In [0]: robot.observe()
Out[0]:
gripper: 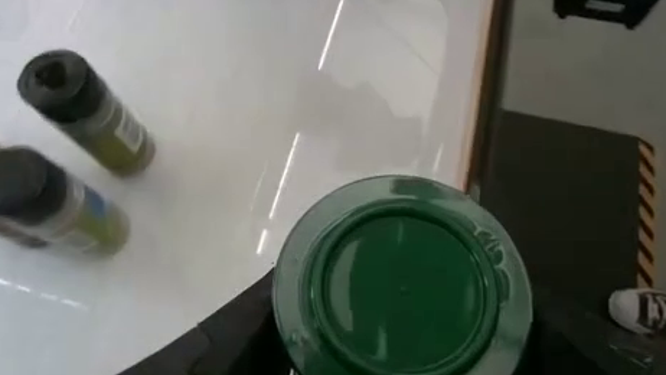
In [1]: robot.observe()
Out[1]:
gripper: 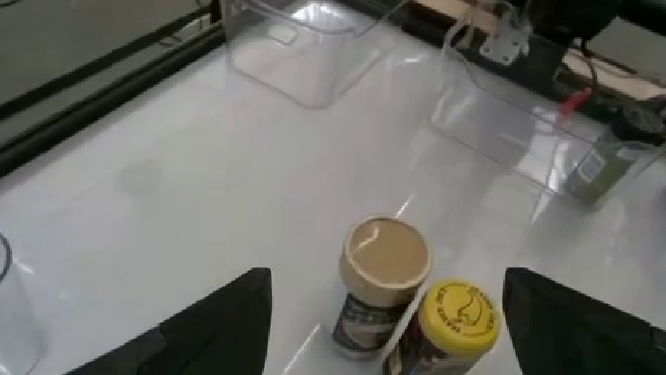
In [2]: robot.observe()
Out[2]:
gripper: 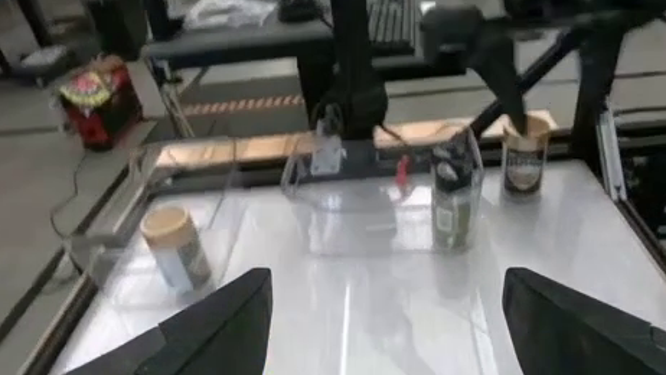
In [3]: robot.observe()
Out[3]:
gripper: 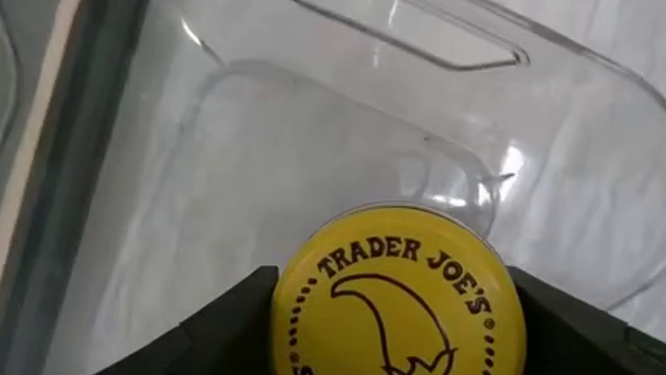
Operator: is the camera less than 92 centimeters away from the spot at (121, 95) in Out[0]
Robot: yes
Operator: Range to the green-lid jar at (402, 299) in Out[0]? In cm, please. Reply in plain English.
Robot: The depth at the green-lid jar at (402, 299) in Out[0] is 7.9 centimeters.
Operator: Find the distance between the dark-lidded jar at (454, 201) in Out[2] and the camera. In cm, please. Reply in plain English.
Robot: The distance from the camera to the dark-lidded jar at (454, 201) in Out[2] comes out to 57.2 centimeters.
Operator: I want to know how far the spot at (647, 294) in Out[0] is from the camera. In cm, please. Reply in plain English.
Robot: As far as I can tell, the spot at (647, 294) in Out[0] is 111.9 centimeters from the camera.
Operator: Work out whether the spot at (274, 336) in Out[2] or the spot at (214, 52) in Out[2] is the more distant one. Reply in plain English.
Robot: Of the spot at (274, 336) in Out[2] and the spot at (214, 52) in Out[2], the one farther from the camera is the spot at (214, 52) in Out[2].
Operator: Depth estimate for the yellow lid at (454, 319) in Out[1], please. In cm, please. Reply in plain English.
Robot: The depth at the yellow lid at (454, 319) in Out[1] is 27.3 centimeters.
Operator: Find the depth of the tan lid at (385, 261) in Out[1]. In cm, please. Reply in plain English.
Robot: From where the picture was taken, the tan lid at (385, 261) in Out[1] is about 29.3 centimeters away.
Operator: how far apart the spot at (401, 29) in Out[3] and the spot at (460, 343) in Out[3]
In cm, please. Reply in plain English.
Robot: The 3D distance between the spot at (401, 29) in Out[3] and the spot at (460, 343) in Out[3] comes to 16.2 centimeters.
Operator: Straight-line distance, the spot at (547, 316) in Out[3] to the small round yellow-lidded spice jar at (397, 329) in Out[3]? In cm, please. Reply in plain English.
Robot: The actual distance between the spot at (547, 316) in Out[3] and the small round yellow-lidded spice jar at (397, 329) in Out[3] is close to 2.6 centimeters.
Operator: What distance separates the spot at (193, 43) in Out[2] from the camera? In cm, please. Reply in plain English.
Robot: The range from the camera to the spot at (193, 43) in Out[2] is 109.8 centimeters.
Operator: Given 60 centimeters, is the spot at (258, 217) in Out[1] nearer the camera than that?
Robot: yes
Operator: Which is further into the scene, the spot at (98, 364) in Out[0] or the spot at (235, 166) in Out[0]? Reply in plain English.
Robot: Between the spot at (98, 364) in Out[0] and the spot at (235, 166) in Out[0], the more distant from the lens is the spot at (235, 166) in Out[0].
